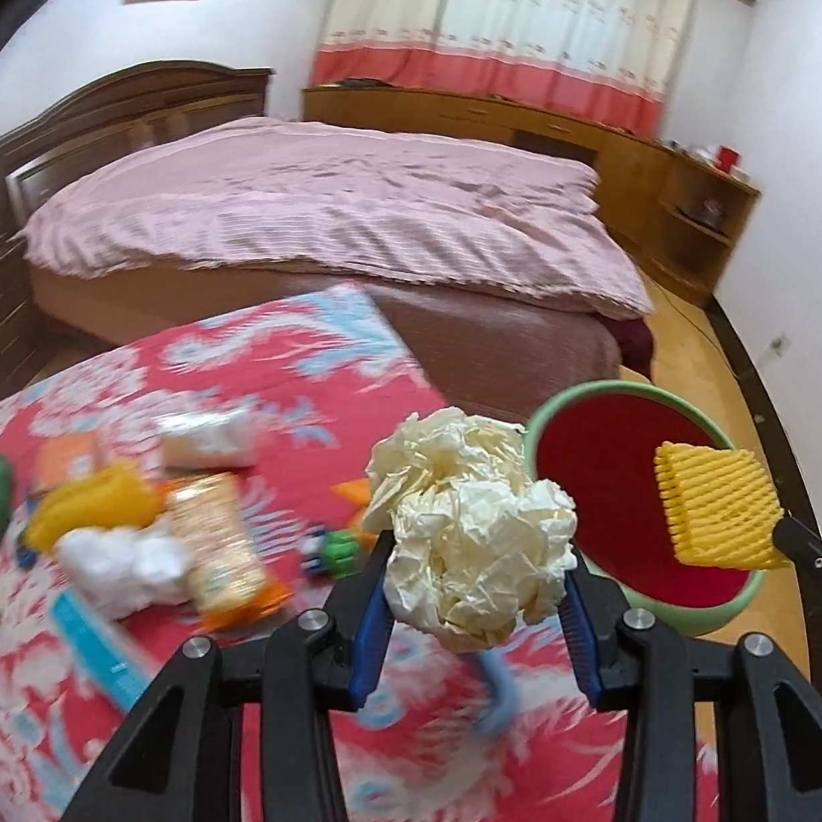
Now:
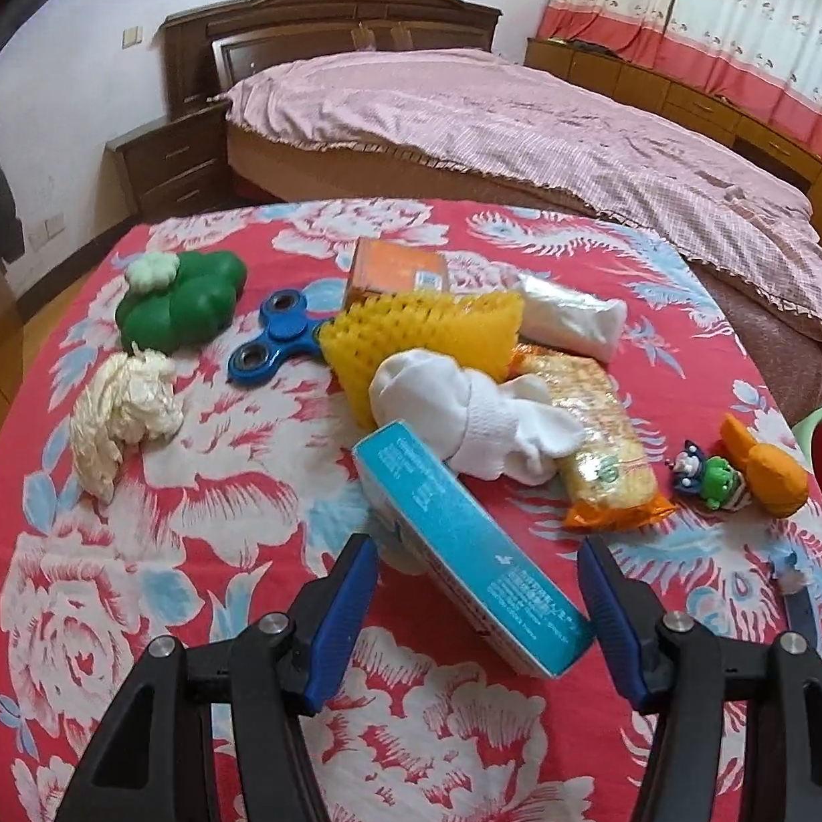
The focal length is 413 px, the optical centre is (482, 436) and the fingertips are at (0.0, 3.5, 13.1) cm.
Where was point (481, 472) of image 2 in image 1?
[132, 606]
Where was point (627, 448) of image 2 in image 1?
[230, 557]
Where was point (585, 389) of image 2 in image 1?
[206, 509]
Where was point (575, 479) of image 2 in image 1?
[195, 595]
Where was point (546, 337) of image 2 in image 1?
[194, 463]
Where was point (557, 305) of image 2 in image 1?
[189, 435]
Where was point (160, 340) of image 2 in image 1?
out of view
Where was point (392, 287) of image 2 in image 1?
[57, 483]
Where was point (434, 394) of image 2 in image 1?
[78, 563]
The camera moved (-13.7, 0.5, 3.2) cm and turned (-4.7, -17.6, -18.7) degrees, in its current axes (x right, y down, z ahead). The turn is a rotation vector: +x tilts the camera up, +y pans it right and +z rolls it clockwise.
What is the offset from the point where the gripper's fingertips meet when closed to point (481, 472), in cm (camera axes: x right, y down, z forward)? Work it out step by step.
In image 1: (132, 606)
Lens distortion: too large to triangulate
Depth ≈ 15.4 cm
Right of the camera = (x − centre x) × depth / focal length = (481 − 482) × 15.4 / 413 = 0.0 cm
Down from the camera = (y − centre y) × depth / focal length = (472 − 436) × 15.4 / 413 = 1.3 cm
Offset = (right, down, depth) − fingertips = (0.0, 1.3, 15.4) − (0.0, 3.5, 13.1) = (0.0, -2.2, 2.3) cm
Would closing now pinch that exact spot? no
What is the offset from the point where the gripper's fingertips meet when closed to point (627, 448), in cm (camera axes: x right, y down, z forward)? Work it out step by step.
In image 1: (230, 557)
Lens distortion: too large to triangulate
Depth ≈ 17.0 cm
Right of the camera ≈ 6.3 cm
Down from the camera ≈ 0.5 cm
Offset = (right, down, depth) − fingertips = (6.3, 0.5, 17.0) − (0.0, 3.5, 13.1) = (6.3, -3.0, 3.9) cm
Would closing now pinch that exact spot? no
